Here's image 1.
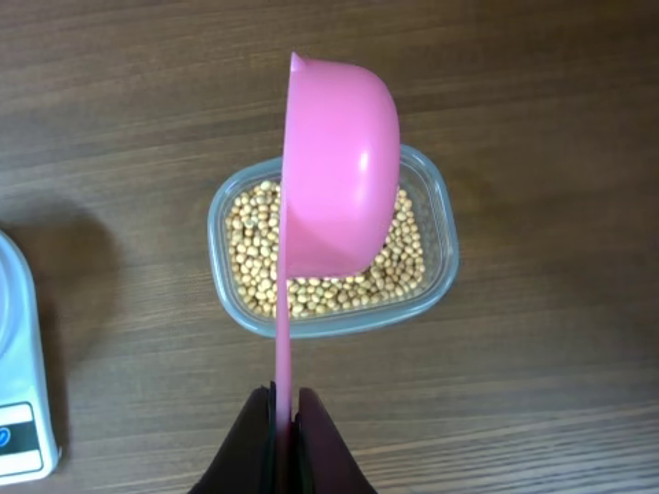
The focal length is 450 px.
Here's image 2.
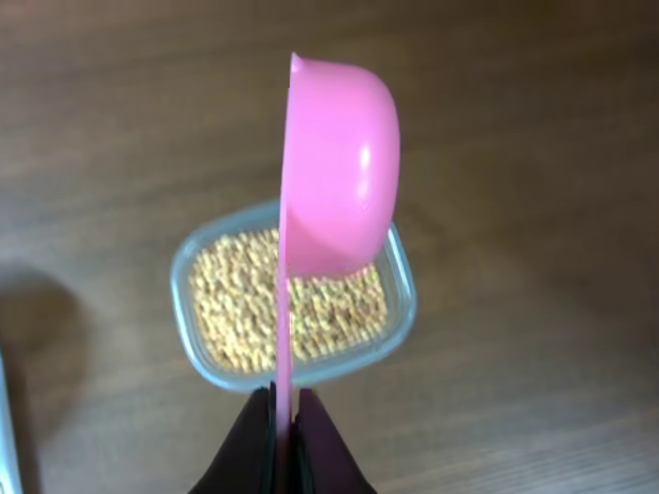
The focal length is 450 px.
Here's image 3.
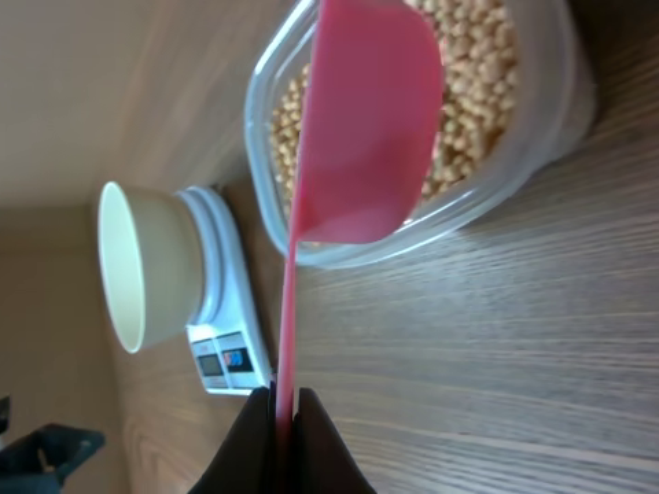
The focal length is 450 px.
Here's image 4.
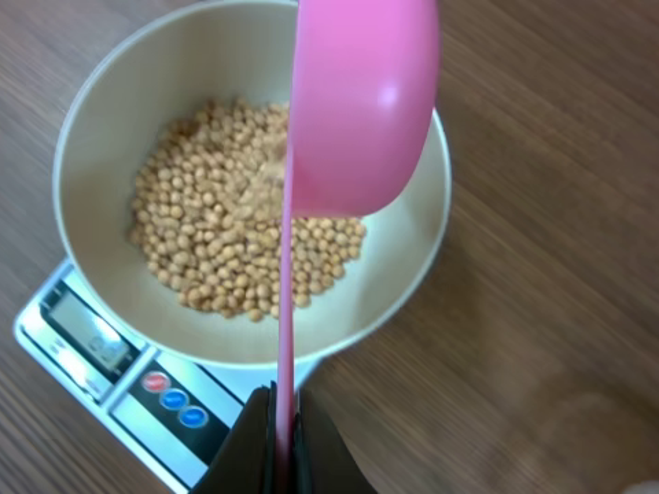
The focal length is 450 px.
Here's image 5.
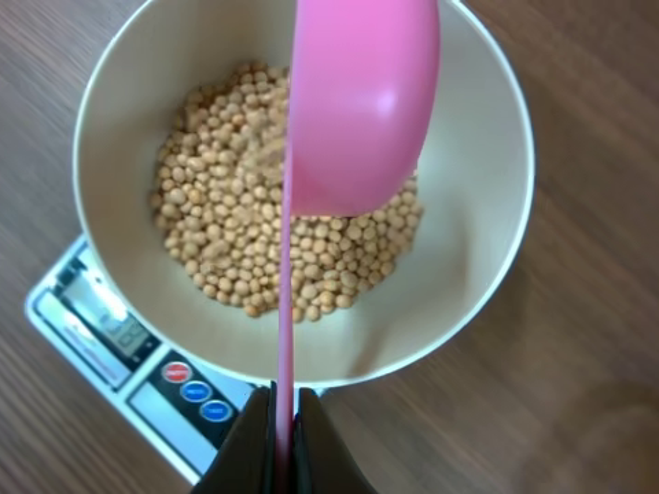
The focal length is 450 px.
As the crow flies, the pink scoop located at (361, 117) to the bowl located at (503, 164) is 0.08 metres.
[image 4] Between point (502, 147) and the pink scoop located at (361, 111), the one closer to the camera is the pink scoop located at (361, 111).
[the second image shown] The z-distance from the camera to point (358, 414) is 0.36 metres.
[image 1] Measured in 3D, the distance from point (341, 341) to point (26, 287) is 0.25 metres.
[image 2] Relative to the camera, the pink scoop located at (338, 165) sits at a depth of 0.10 metres.
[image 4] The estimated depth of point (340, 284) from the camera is 0.24 metres.
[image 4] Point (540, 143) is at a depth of 0.32 metres.
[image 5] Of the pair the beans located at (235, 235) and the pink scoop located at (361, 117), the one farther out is the beans.
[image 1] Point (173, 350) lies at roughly 0.35 metres from the camera.
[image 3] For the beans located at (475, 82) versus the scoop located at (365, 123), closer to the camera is the scoop.
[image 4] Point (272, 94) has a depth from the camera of 0.24 metres.
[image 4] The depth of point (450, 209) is 0.30 metres.
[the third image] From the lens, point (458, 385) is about 0.25 metres away.
